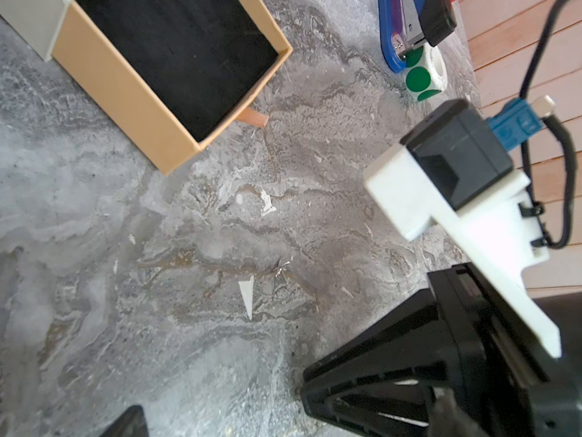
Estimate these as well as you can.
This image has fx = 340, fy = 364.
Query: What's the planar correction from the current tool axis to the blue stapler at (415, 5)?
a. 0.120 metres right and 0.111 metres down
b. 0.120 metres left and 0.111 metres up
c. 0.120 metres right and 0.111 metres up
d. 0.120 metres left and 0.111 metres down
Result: c.
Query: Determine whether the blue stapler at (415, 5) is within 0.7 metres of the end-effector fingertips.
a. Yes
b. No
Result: a.
